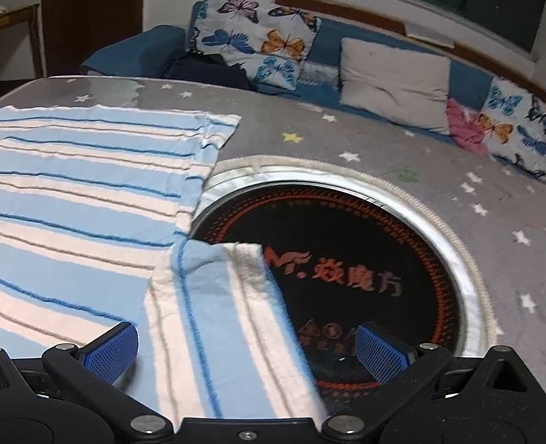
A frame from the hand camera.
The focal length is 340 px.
Can you see a round black hotplate? Return a boolean.
True

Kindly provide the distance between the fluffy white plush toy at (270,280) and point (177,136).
The camera can't see the fluffy white plush toy from here.

